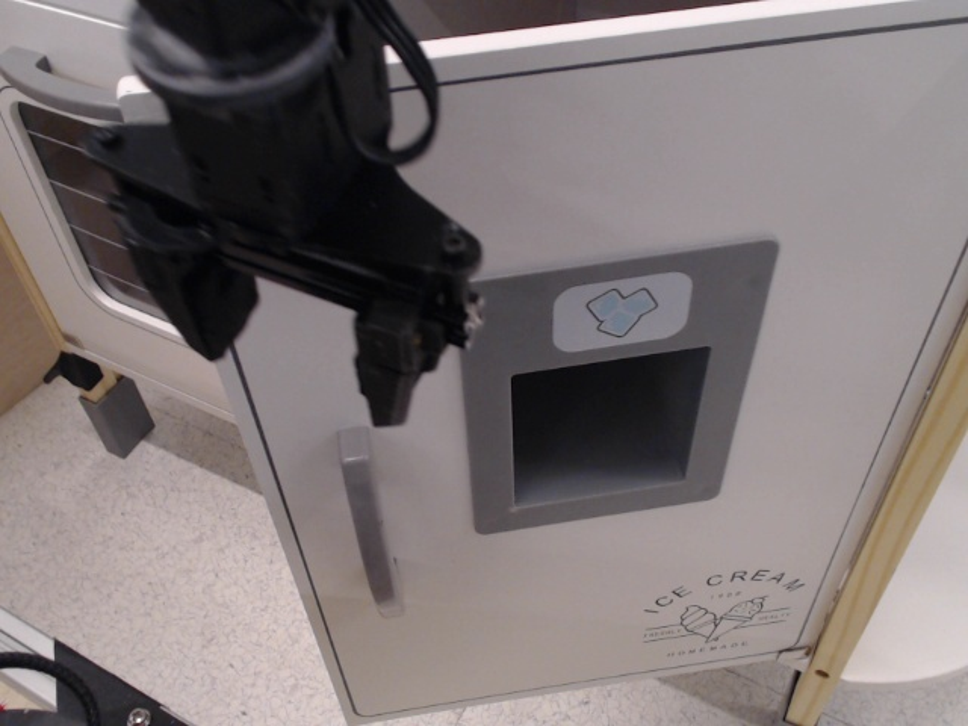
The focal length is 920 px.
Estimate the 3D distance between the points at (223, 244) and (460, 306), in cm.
6.4
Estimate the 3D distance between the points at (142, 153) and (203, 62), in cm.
6.0
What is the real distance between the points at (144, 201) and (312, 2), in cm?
9.1
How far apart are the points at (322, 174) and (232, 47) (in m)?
0.043
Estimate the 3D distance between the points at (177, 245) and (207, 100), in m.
0.071
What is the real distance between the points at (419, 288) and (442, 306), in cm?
0.8
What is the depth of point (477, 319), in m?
0.226
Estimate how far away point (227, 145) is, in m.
0.189
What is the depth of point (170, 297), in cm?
24.3
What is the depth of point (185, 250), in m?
0.235
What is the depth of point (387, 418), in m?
0.247
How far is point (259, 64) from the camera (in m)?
0.170
